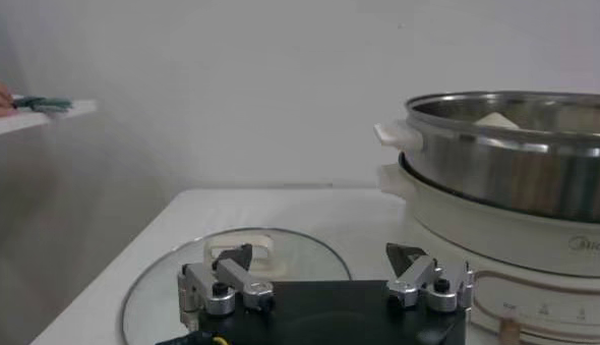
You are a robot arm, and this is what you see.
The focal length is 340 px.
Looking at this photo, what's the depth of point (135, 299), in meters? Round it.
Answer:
0.41 m
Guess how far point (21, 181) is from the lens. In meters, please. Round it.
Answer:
0.82 m
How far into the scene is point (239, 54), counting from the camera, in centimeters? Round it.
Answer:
67 cm
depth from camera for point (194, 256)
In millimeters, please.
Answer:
497 mm
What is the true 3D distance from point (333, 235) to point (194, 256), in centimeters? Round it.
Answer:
22 cm
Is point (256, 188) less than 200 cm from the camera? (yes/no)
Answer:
yes
